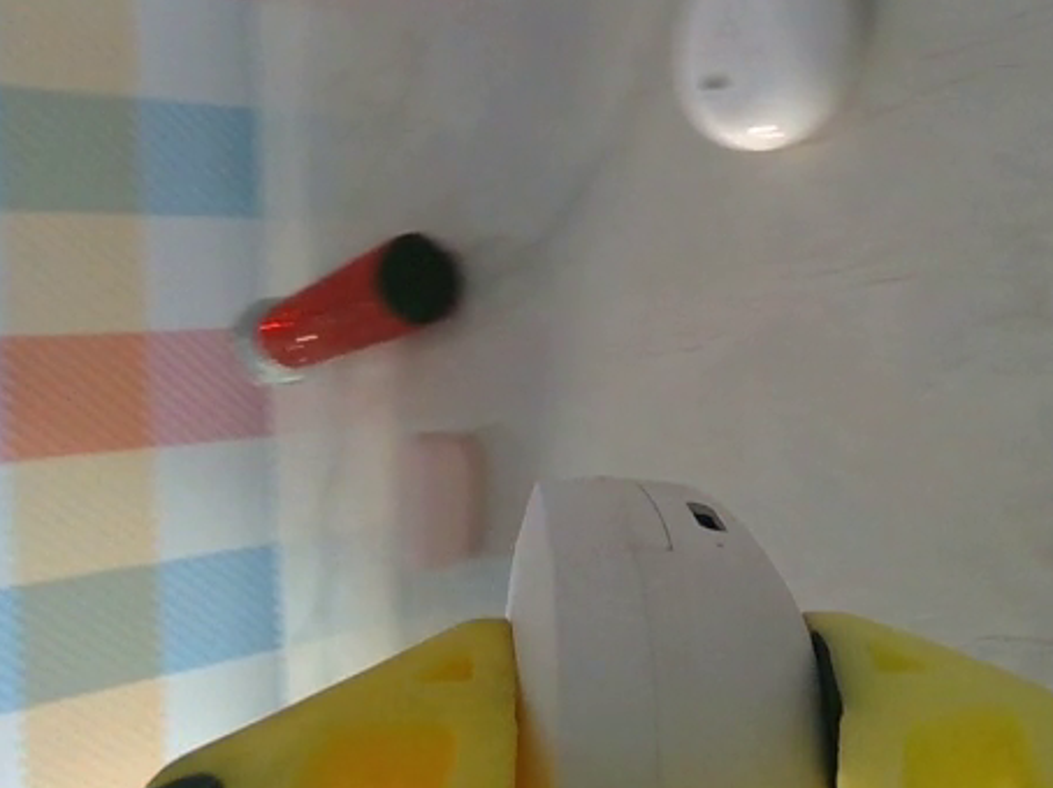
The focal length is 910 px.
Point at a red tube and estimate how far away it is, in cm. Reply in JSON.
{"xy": [349, 300], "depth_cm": 38.7}
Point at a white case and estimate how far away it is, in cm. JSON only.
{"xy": [657, 661], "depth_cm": 7.4}
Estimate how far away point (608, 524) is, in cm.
8.7
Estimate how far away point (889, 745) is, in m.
0.067
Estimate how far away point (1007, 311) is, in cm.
17.6
